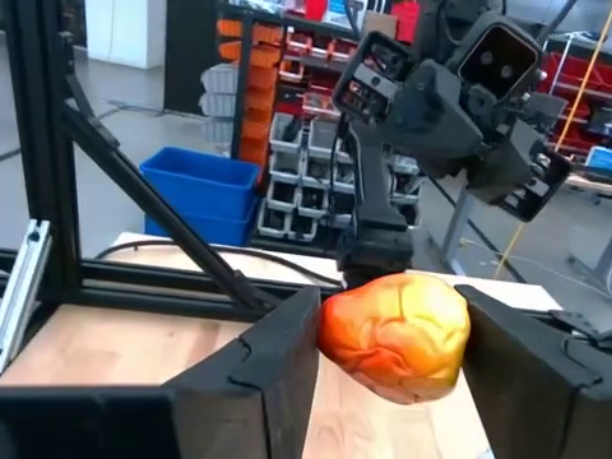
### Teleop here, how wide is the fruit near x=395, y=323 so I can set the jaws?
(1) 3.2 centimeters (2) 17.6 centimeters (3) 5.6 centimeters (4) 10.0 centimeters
1

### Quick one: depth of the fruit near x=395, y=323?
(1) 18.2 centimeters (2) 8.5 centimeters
2

